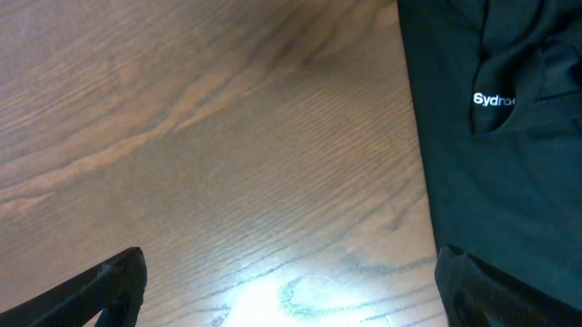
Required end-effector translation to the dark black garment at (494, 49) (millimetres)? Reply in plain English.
Should be 181 millimetres to the right, 55 millimetres up and 206 millimetres forward.

